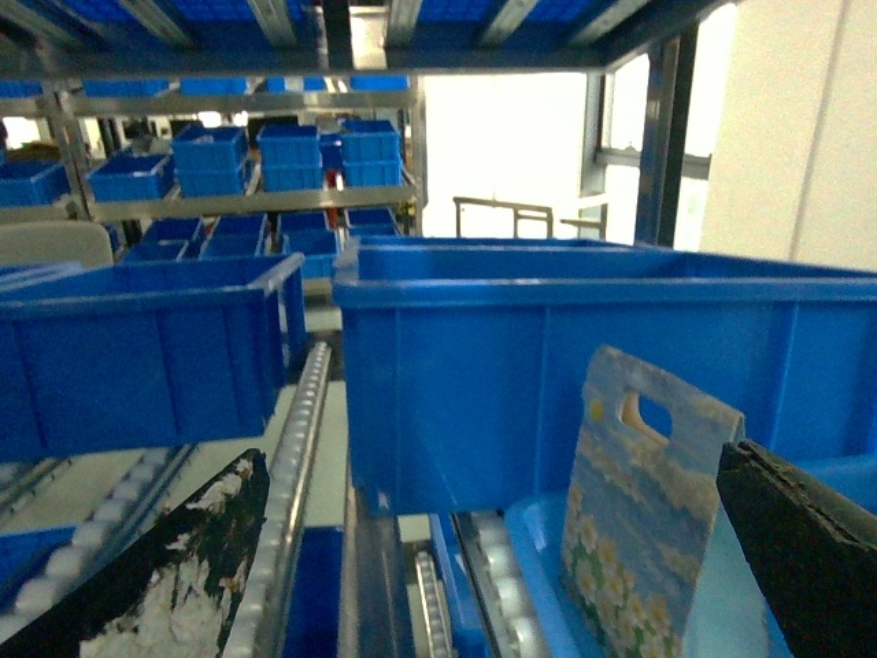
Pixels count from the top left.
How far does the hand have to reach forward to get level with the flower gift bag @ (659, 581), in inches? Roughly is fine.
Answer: About 3 inches
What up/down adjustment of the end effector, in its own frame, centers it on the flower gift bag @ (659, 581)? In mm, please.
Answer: Down by 150 millimetres
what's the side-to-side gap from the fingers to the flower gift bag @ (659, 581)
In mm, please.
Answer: Right by 86 millimetres
